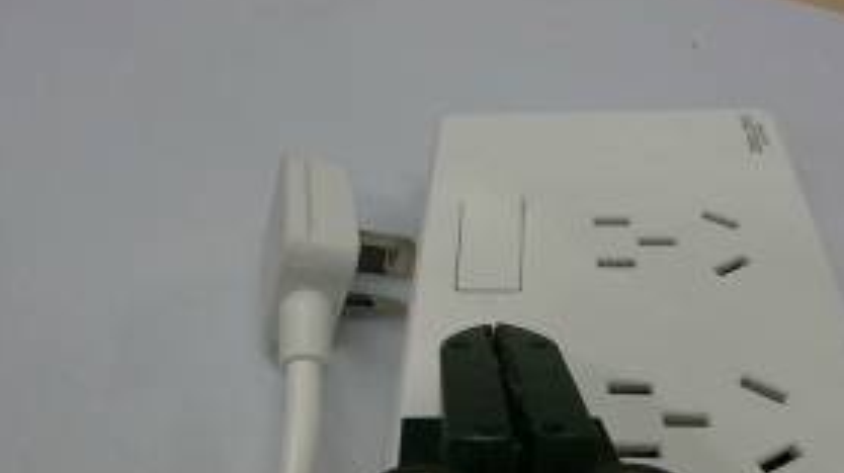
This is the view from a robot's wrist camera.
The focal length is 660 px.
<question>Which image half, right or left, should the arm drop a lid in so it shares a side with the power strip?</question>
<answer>Right</answer>
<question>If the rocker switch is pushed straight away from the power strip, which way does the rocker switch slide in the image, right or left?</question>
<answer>Left</answer>
